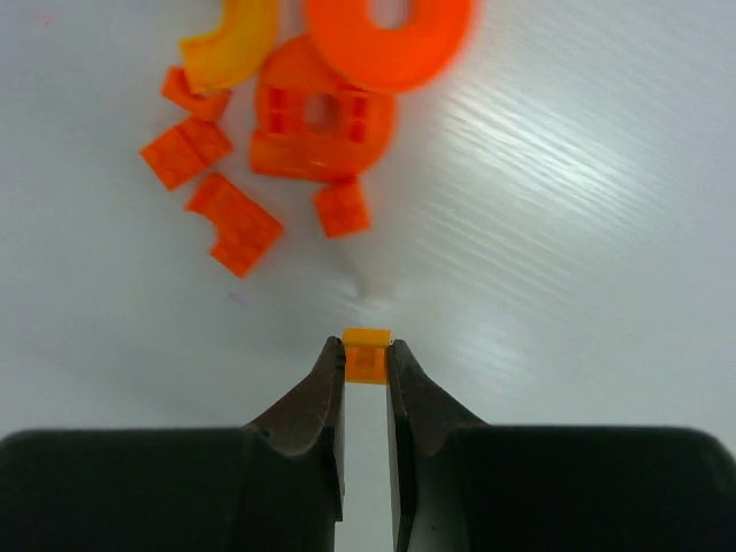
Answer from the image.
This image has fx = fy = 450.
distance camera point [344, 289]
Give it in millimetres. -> 180 mm.
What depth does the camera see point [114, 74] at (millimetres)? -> About 151 mm.
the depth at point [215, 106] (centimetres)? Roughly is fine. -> About 15 cm.
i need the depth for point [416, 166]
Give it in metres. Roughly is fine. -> It's roughly 0.16 m from the lens.
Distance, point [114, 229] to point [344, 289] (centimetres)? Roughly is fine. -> They're about 9 cm apart.
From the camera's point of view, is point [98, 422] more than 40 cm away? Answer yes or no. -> No
